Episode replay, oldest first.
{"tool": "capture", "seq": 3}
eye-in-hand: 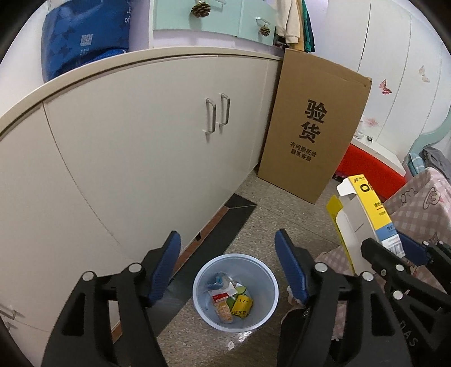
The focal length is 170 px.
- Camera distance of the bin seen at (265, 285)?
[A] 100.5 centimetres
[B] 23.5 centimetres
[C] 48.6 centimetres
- [C] 48.6 centimetres
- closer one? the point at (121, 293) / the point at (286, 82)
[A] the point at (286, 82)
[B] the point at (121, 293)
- [B] the point at (121, 293)
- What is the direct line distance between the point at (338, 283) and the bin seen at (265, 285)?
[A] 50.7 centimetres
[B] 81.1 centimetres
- [A] 50.7 centimetres
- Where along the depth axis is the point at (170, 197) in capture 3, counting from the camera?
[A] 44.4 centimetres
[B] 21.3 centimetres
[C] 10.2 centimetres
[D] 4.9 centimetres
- [A] 44.4 centimetres
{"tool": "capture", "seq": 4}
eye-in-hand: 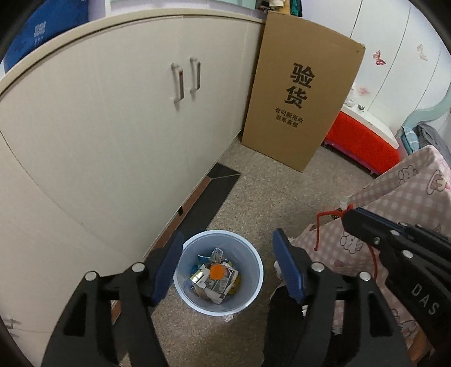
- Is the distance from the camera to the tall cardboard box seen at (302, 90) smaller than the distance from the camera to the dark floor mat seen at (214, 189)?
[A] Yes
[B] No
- [A] Yes
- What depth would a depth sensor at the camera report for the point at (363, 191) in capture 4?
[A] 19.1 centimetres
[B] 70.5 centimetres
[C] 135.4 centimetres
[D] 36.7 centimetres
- [D] 36.7 centimetres
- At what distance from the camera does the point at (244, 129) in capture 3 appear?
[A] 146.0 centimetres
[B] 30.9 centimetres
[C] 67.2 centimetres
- [C] 67.2 centimetres
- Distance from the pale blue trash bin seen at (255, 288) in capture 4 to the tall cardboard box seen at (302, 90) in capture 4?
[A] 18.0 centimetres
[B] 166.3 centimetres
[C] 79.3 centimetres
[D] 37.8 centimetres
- [C] 79.3 centimetres
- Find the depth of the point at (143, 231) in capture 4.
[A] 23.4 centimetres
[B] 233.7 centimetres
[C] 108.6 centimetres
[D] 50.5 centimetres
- [D] 50.5 centimetres
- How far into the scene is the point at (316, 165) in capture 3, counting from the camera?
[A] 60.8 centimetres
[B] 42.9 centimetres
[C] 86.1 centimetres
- [C] 86.1 centimetres
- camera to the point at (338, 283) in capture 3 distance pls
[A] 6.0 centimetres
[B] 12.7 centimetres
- [A] 6.0 centimetres
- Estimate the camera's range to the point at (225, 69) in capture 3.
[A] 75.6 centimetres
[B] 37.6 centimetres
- [B] 37.6 centimetres
